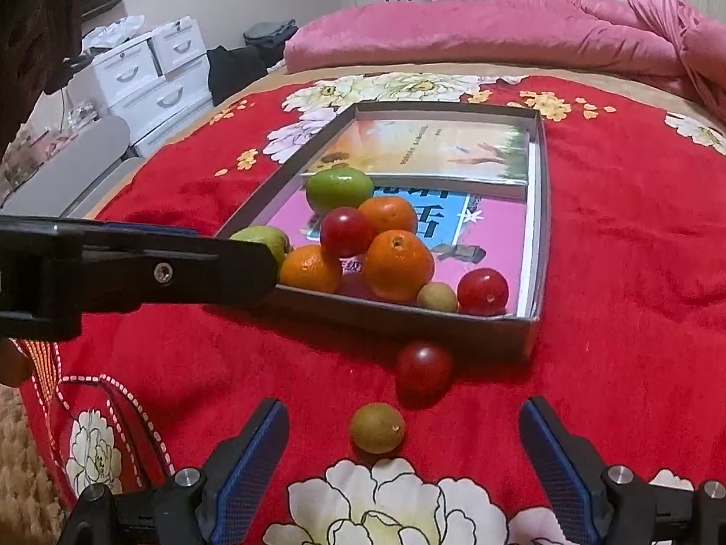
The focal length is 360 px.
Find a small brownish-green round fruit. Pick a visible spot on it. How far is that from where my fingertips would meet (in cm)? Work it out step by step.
Where the fingertips would meet: pixel (409, 404), depth: about 12.9 cm
Small brownish-green round fruit: pixel (375, 428), depth: about 16.0 cm
Ahead = object depth - fingertip depth = 16.0 - 12.9 = 3.1 cm
Right of the fingertips: about -1.5 cm
Down from the fingertips: about 2.1 cm
Total distance = sqrt(ahead^2 + right^2 + down^2) = sqrt(3.1^2 + (-1.5)^2 + 2.1^2) = 4.0 cm
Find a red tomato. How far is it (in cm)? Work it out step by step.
Pixel: (480, 293)
Edge pixels: (457, 292), (509, 292)
Span in the image = 509 - 457 = 52 px
Actual span: about 2.8 cm
Depth = focal length * actual span / span in the image = 360 * 2.8 / 52 = 19.4 cm
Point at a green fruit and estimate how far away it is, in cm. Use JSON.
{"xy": [340, 186], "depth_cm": 25.8}
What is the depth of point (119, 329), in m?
0.23
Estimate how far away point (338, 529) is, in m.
0.14
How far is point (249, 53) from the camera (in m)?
1.30
